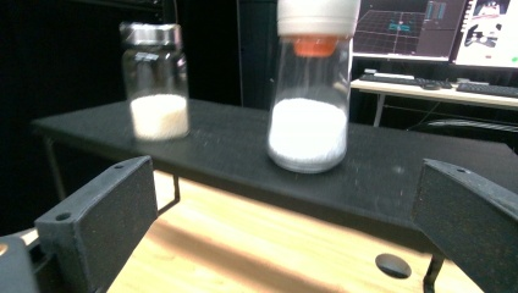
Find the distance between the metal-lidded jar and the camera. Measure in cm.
23.2 cm
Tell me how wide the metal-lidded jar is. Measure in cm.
5.6 cm
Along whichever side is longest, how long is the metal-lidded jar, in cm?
10.0 cm
